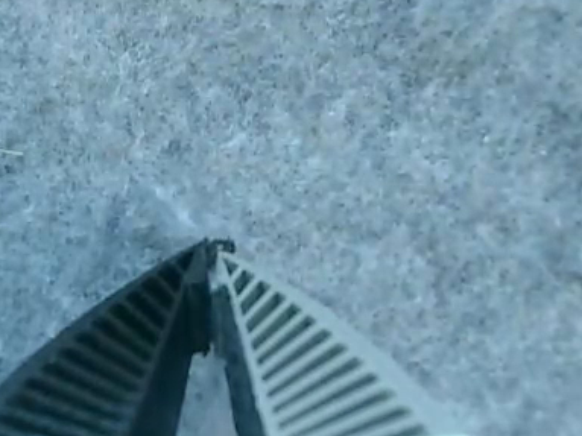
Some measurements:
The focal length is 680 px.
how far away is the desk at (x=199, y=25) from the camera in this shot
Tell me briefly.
13.7 cm or so.
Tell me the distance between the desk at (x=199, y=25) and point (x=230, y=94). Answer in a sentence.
The distance is about 1.6 cm.
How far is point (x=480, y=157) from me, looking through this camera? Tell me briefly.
Roughly 13.2 cm from the viewpoint.
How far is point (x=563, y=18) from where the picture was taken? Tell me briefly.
Somewhere near 13.0 cm.
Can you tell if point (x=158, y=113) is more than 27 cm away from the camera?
No.
